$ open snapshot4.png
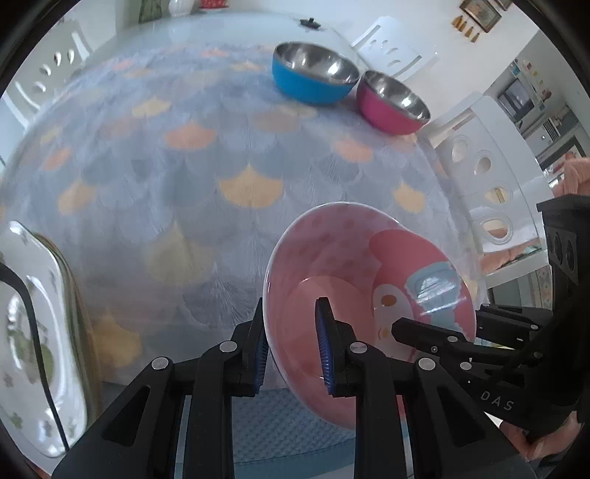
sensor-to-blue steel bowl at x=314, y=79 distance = 8.5 inches
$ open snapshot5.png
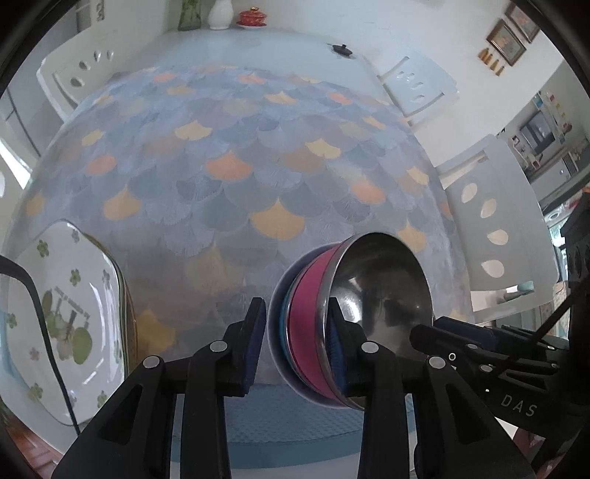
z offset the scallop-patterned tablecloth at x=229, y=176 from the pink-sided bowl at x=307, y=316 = 5.4 inches
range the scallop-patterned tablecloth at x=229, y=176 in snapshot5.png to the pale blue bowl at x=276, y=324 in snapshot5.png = 7.4 inches
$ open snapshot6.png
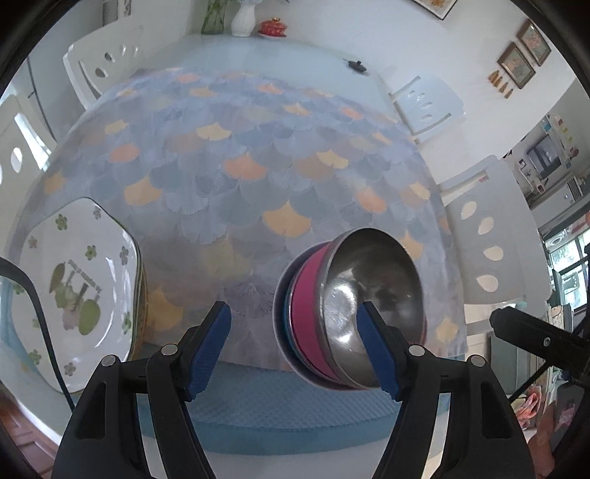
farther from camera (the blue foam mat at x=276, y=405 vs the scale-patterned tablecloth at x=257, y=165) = the scale-patterned tablecloth
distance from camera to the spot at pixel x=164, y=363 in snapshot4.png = 2.6 inches
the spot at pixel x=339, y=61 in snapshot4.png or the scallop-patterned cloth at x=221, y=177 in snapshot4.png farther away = the spot at pixel x=339, y=61 in snapshot4.png
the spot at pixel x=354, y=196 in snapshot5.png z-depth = 11.6 inches
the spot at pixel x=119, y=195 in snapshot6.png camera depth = 8.8 inches
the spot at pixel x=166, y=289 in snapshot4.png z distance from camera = 5.9 inches
